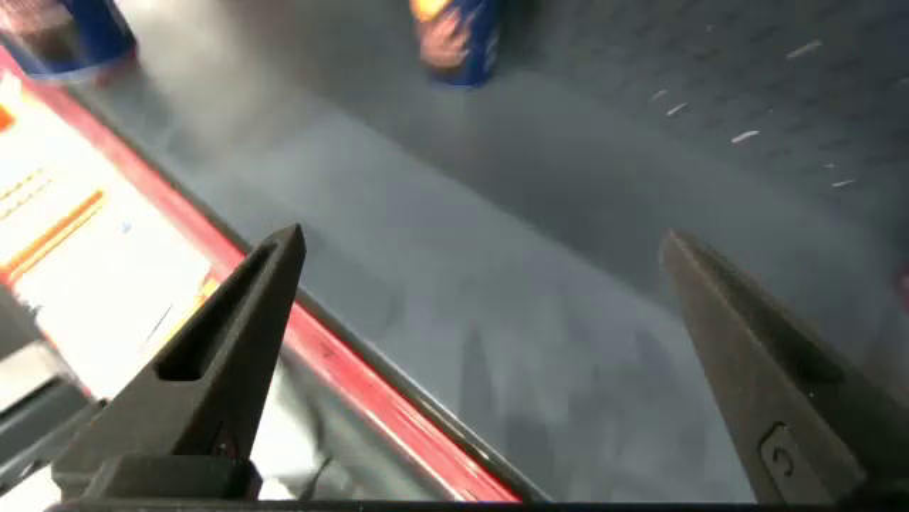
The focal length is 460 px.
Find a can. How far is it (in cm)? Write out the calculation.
Location: (456, 22)
Opposite edges: (419, 43), (497, 43)
Size in pixels = 497 - 419 = 78 px
Real size: about 6.6 cm
Distance = focal length * real size / size in pixels = 460 * 6.6 / 78 = 38.9 cm
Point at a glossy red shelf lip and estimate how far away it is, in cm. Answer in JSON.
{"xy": [317, 346], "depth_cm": 31.6}
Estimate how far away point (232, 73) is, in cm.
43.1
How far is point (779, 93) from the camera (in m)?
0.316
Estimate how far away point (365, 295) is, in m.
0.326
